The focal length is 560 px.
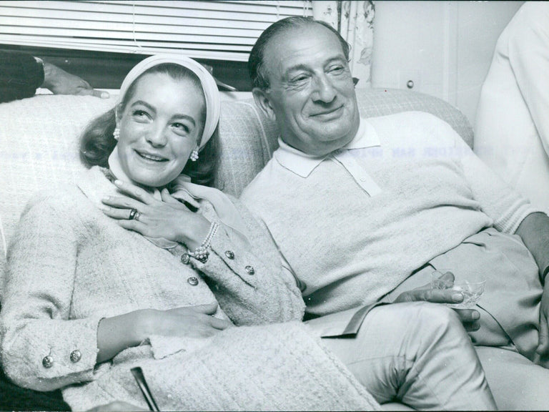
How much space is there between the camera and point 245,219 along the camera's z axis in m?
1.29

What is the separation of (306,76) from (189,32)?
0.95 ft

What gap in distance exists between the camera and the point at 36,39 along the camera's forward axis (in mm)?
1207

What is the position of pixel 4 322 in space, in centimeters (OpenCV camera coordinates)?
(-48, 21, 99)

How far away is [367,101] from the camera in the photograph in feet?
5.51

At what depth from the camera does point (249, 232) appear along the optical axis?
128cm

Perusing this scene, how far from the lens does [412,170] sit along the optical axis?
1.37 m

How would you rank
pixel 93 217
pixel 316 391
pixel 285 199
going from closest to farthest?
pixel 316 391, pixel 93 217, pixel 285 199

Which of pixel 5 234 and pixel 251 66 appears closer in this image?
pixel 5 234

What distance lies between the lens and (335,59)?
1338mm

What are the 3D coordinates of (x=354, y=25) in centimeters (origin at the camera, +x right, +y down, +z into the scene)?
(21, -47, 146)

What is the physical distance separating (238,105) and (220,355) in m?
0.80

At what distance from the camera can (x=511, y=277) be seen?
4.11 feet

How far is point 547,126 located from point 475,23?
299 mm

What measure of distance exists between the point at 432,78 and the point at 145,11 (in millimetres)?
709

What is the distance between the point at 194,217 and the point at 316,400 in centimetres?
48

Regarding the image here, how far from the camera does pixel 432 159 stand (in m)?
1.42

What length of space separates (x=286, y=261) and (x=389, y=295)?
9.9 inches

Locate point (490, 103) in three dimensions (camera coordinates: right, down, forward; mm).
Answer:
(539, -256, 1390)

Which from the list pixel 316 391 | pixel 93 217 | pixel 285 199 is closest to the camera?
pixel 316 391

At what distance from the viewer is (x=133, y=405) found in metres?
0.94

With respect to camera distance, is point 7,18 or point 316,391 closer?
point 316,391

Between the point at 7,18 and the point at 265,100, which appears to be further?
the point at 265,100
